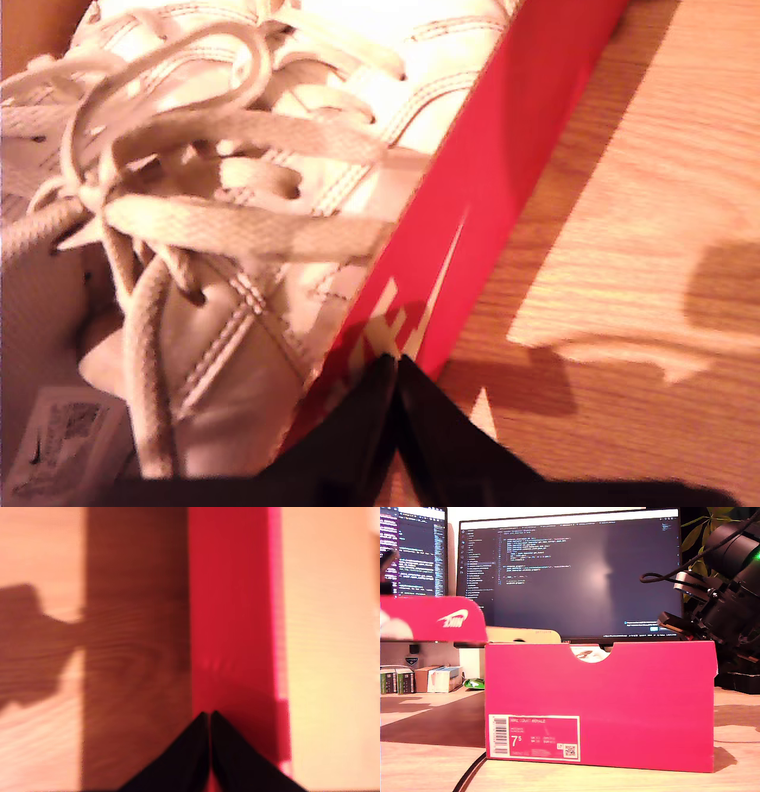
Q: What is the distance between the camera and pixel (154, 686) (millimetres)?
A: From where the picture was taken, pixel (154, 686) is about 281 millimetres away.
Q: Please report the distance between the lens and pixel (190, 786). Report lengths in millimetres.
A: The distance from the camera to pixel (190, 786) is 89 millimetres.
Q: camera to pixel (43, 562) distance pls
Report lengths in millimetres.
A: Pixel (43, 562) appears at a camera distance of 231 millimetres.
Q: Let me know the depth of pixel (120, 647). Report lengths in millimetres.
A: Pixel (120, 647) is at a depth of 263 millimetres.
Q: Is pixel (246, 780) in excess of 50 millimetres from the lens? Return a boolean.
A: true
